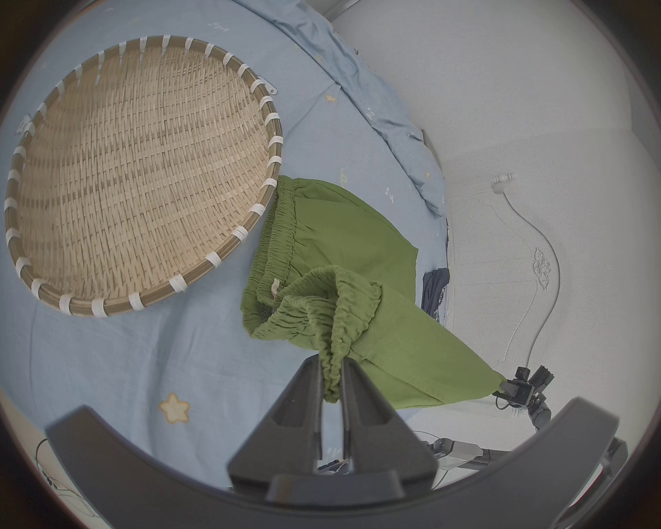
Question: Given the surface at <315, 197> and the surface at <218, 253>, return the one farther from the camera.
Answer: The surface at <315, 197>.

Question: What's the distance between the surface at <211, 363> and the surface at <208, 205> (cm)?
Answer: 16.9 cm.

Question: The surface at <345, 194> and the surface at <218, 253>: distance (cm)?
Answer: 26.4 cm.

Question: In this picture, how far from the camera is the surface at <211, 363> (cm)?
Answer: 15.5 cm.

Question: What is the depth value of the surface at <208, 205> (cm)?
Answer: 16.1 cm.

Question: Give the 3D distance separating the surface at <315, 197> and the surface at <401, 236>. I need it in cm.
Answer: 31.6 cm.

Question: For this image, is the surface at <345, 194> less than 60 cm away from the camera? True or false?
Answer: True.

